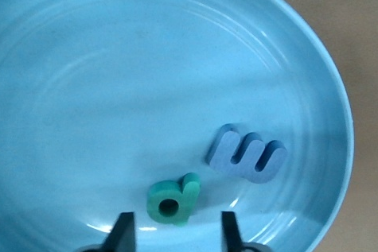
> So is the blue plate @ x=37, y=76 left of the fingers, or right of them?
Left
